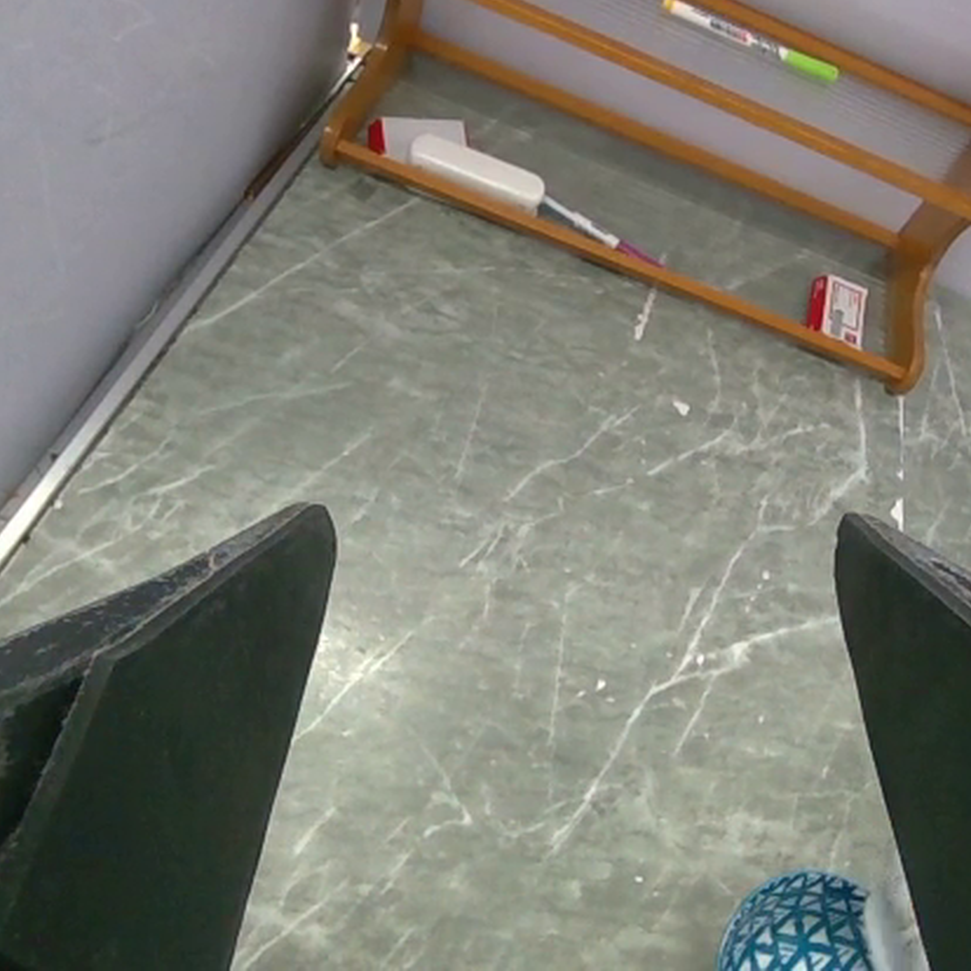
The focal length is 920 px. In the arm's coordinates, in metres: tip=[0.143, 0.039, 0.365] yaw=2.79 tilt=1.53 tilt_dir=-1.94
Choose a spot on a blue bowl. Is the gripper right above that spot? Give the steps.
Blue bowl: at (796, 922)
Going straight down, the gripper lands at: (339, 902)
Gap right in the picture ≈ 0.193 m
Gap up in the picture ≈ -0.007 m
Picture right, in the arm's axes = (cos(yaw), sin(yaw)) = (cos(2.79), sin(2.79)) = (-0.939, 0.344)
Picture up, in the arm's axes = (-sin(yaw), cos(yaw)) = (-0.344, -0.939)
Move = gap right × picture right + gap up × picture up = 0.193 × (-0.939, 0.344) + (-0.007) × (-0.344, -0.939) = (-0.179, 0.073) m
New position = tip + move = (0.143, 0.039) + (-0.179, 0.073) = (-0.036, 0.112) m
Distance to move = √((-0.179)² + 0.073²) = 0.193 m
Lined up (within 0.02 m)? 0.193 ≥ 0.02, so no
